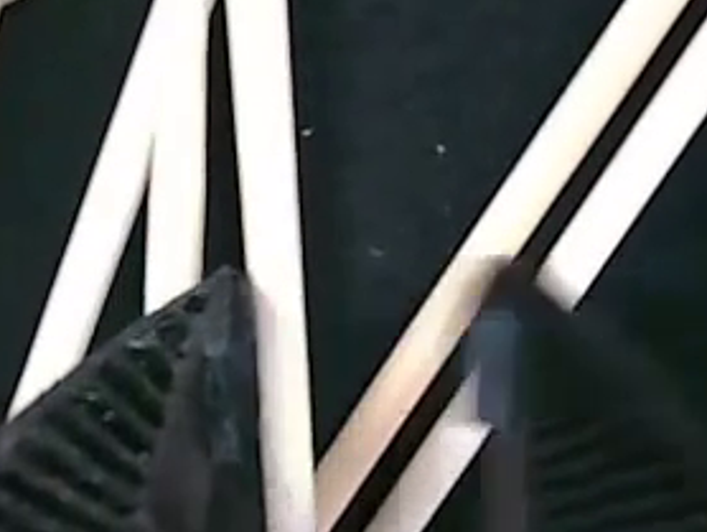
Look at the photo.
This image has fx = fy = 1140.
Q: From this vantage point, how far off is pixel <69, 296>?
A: 13.1 centimeters
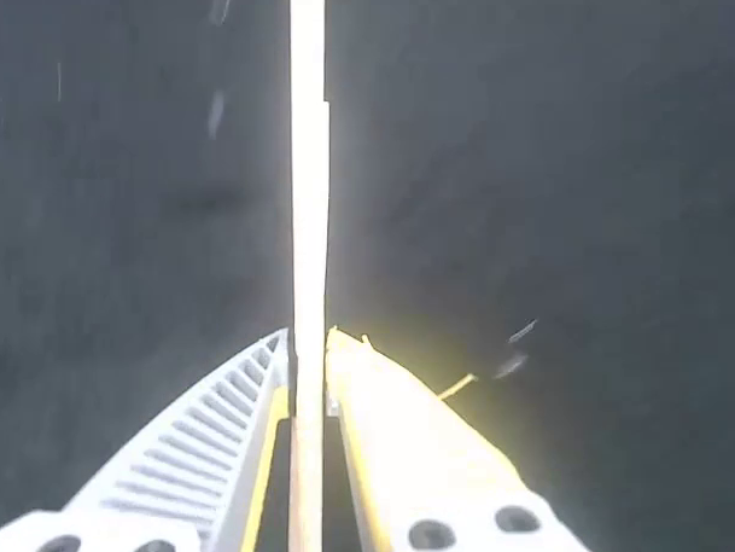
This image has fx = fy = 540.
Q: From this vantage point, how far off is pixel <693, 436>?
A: 27.5 centimeters
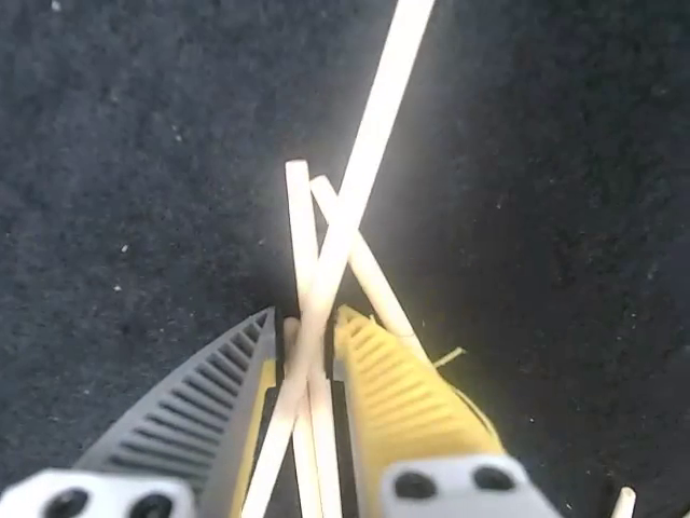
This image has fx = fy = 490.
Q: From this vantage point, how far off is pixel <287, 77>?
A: 11.6 centimeters
